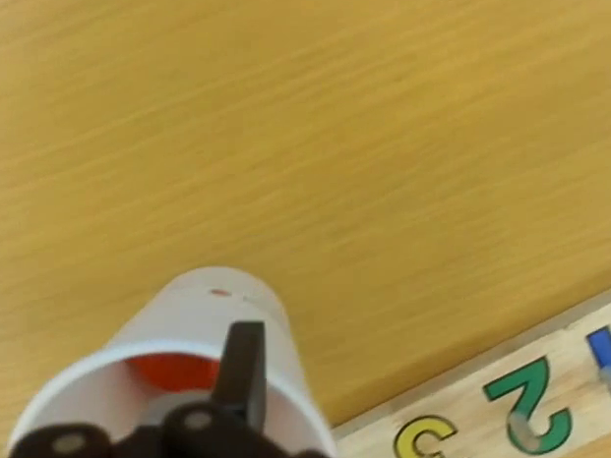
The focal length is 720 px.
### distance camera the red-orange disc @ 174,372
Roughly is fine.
29 centimeters

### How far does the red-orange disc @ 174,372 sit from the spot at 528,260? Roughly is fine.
15 centimeters

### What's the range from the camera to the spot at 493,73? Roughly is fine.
27 centimeters

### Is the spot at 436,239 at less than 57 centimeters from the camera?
yes

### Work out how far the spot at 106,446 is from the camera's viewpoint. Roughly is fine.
11 centimeters

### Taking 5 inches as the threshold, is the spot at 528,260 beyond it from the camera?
yes

